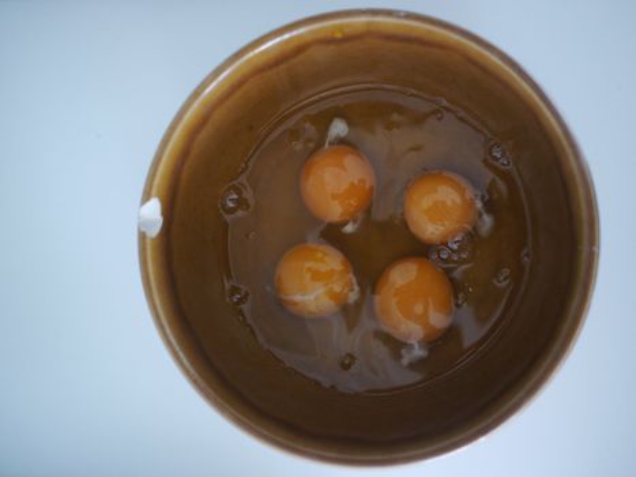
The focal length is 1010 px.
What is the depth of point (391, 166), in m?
0.485
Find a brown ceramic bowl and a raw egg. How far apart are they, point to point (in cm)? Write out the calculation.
Brown ceramic bowl: at (204, 236), depth ~ 46.6 cm
Raw egg: at (414, 300), depth ~ 46.8 cm
Offset across the image ~ 10.1 cm
Depth offset = 46.8 - 46.6 = 0.2 cm
Straight-line distance = sqrt(offset across the image**2 + depth offset**2) = sqrt(10.1**2 + 0.2**2) = 10.1 cm
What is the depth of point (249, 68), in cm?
43.9
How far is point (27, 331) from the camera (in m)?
0.527
